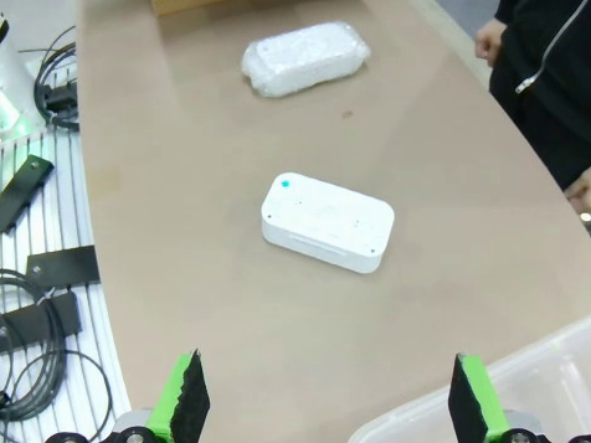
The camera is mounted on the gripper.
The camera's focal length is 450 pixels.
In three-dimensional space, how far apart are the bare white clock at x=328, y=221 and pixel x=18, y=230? 53.7 centimeters.
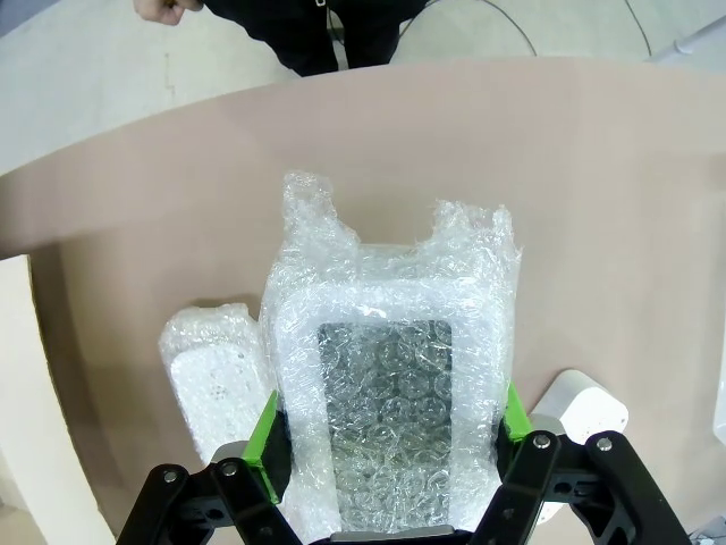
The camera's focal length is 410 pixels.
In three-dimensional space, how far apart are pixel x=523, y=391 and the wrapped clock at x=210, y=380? 25.7 centimeters.
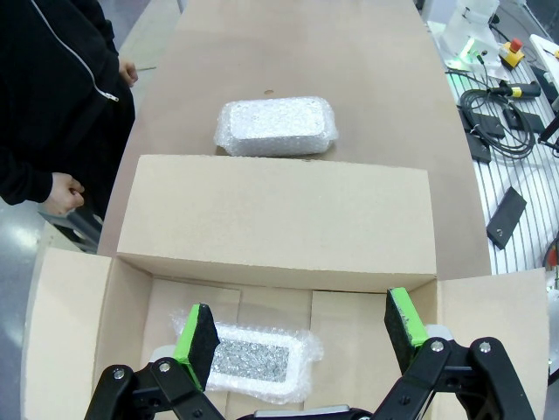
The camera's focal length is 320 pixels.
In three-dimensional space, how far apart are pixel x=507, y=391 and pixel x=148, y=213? 34.0 centimeters.
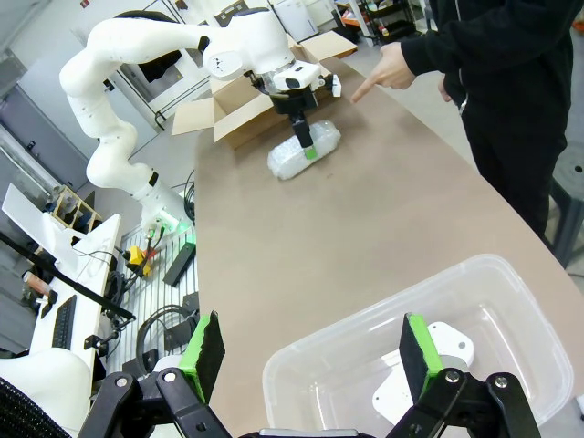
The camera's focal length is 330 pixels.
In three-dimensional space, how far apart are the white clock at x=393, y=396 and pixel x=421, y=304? 11.6 centimeters.
